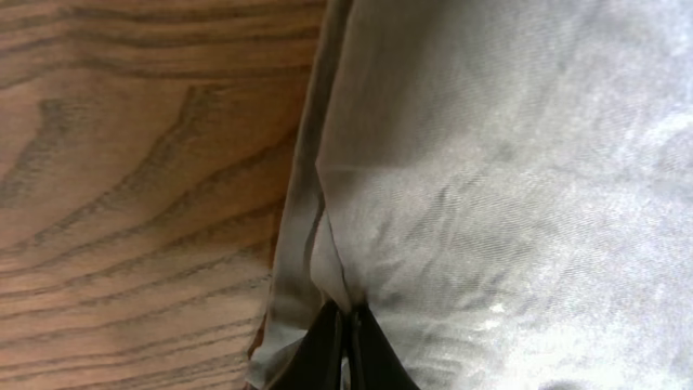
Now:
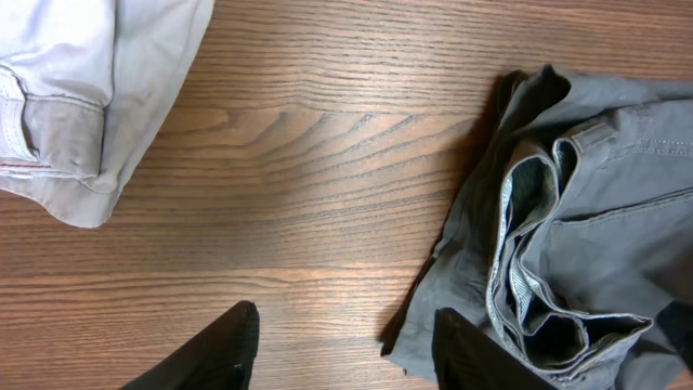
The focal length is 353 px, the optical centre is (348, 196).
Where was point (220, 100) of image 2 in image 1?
out of view
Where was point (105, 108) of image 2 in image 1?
out of view
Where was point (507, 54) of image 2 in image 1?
out of view
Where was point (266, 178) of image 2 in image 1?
[80, 290]
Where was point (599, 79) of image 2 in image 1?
out of view
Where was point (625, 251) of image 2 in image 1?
out of view
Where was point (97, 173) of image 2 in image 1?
out of view
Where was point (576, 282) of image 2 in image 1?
out of view
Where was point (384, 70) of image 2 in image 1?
out of view
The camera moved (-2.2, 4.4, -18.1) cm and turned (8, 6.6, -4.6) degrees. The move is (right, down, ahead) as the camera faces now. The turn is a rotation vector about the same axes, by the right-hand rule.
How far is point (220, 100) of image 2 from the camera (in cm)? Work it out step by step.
In image 1: out of view, so can't triangulate
Depth ≈ 24.0 cm
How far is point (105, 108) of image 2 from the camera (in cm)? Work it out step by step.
In image 1: out of view, so can't triangulate
Depth ≈ 20.7 cm
